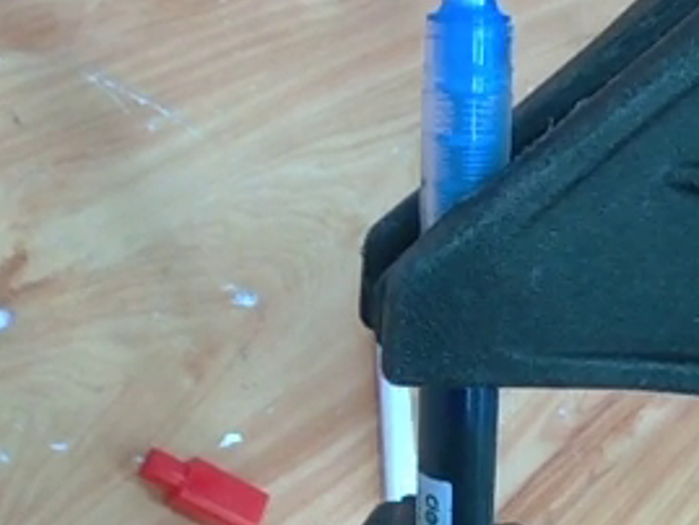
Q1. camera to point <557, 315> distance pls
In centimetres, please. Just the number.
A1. 11.1

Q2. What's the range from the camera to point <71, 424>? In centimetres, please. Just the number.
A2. 26.6

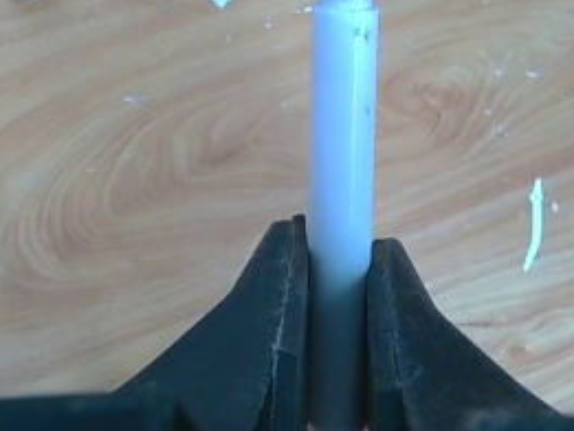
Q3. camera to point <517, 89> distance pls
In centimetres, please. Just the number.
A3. 30.8

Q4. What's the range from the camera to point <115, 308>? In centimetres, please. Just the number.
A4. 26.4

